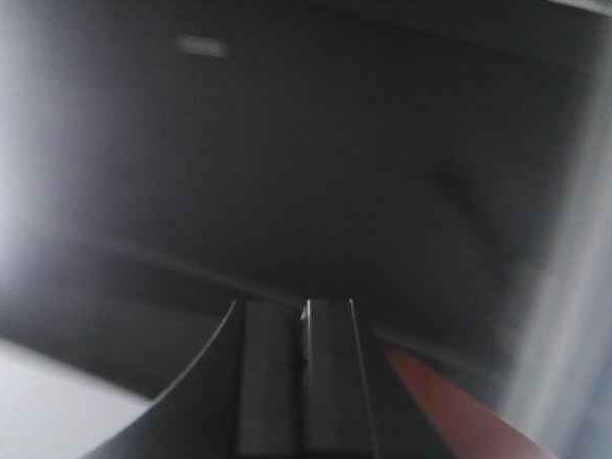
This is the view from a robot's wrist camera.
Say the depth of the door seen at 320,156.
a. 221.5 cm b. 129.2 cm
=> b.
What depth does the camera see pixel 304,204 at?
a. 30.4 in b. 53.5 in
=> b.
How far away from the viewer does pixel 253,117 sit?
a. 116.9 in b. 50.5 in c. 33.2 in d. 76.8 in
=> b.
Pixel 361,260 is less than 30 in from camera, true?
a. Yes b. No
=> b.
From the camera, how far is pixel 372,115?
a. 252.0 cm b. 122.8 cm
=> b.
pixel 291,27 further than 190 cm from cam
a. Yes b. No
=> b.
